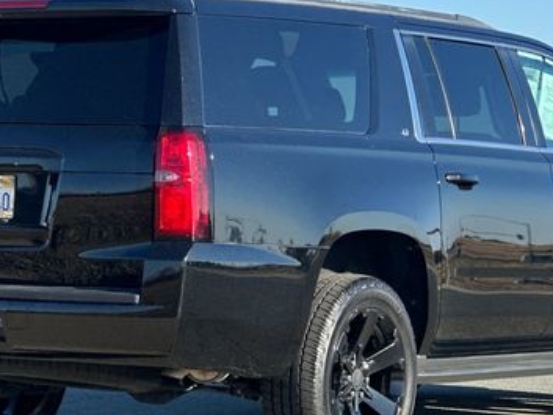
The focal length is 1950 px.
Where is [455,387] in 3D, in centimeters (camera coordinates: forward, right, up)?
(1243, 114, -115)

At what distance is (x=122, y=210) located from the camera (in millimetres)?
7441

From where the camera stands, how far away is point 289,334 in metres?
7.66

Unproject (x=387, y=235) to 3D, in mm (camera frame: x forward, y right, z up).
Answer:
(8333, 476, -121)

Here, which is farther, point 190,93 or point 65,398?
point 65,398

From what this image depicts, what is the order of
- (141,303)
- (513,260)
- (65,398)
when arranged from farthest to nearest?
1. (65,398)
2. (513,260)
3. (141,303)

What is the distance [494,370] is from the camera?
8.98 meters

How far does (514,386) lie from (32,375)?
535 centimetres

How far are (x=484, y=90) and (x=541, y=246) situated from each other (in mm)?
790

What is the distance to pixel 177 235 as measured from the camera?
7.36 metres

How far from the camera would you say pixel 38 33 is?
26.2 ft

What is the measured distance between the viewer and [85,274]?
7527mm

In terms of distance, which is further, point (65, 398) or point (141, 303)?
point (65, 398)

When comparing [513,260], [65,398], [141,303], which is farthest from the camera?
[65,398]

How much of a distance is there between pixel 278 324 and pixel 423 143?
1319mm

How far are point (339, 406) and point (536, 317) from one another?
1585mm

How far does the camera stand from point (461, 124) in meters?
8.90

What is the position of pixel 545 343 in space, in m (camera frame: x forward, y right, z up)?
(9.43, 1.30, -0.66)

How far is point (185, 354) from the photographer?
294 inches

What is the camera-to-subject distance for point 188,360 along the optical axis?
7.52m

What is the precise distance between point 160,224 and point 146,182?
0.17m

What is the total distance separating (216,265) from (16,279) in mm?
843
